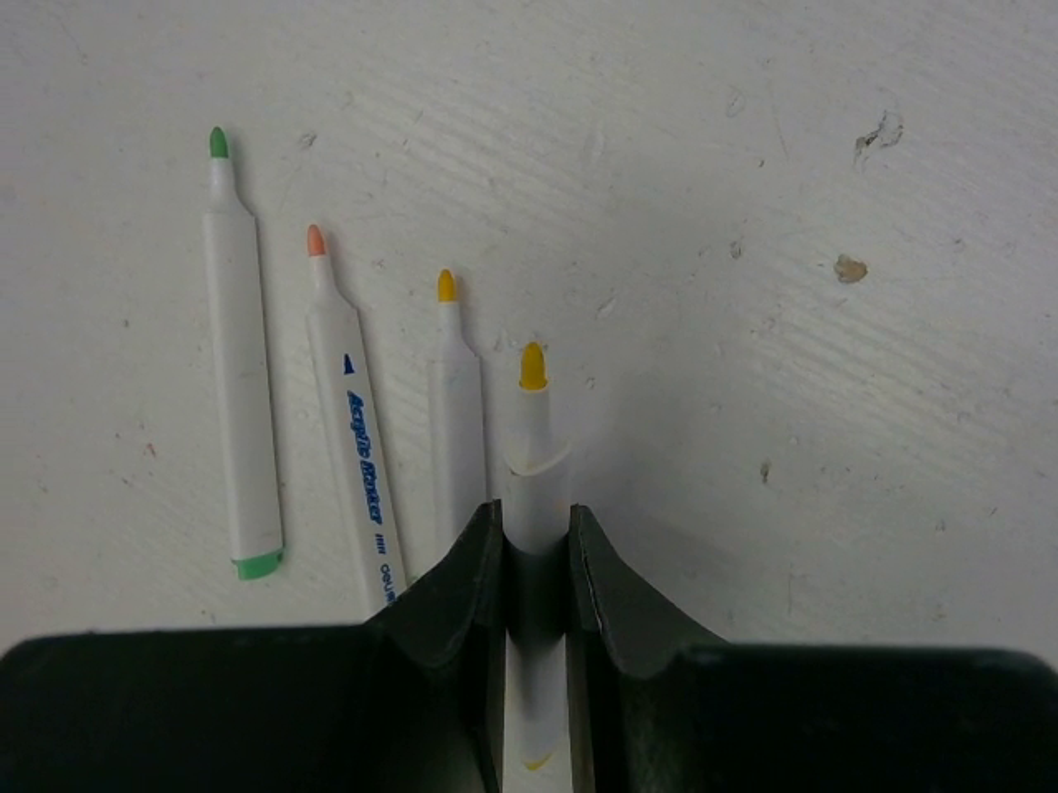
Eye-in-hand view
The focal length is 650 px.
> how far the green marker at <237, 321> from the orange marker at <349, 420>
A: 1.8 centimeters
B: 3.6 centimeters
B
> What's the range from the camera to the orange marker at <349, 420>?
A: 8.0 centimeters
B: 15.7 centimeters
B
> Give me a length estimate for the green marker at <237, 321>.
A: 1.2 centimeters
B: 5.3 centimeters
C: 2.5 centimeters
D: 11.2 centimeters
D
